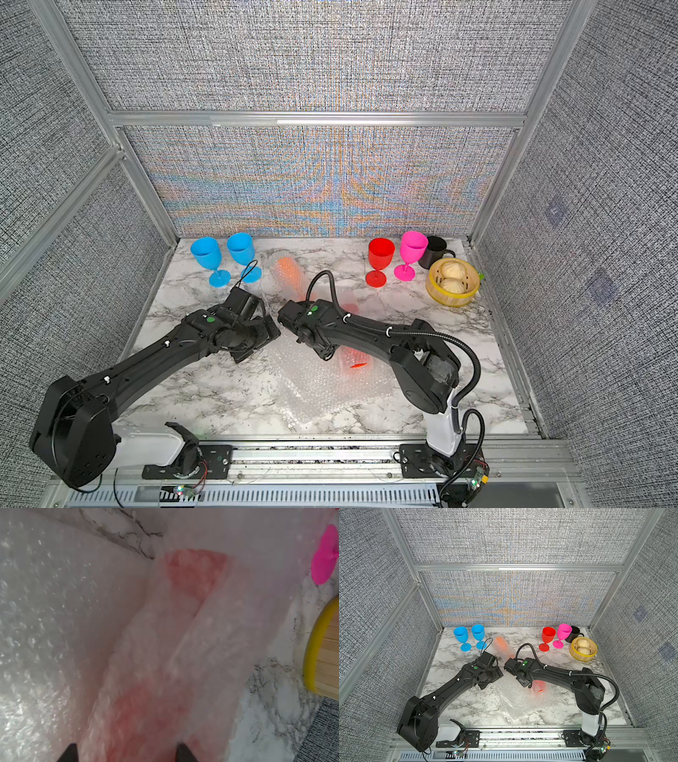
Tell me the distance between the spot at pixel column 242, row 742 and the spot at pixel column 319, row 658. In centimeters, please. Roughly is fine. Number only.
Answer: 17
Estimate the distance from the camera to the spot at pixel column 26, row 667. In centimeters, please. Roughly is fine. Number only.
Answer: 12
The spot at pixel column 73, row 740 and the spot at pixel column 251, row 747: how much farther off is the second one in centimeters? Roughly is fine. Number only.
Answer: 19
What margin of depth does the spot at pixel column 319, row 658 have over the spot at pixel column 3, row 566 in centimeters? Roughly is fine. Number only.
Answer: 27
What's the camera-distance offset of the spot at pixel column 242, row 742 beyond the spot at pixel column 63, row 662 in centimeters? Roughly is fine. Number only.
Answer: 18
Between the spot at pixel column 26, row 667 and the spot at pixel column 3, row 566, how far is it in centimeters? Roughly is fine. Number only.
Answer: 6
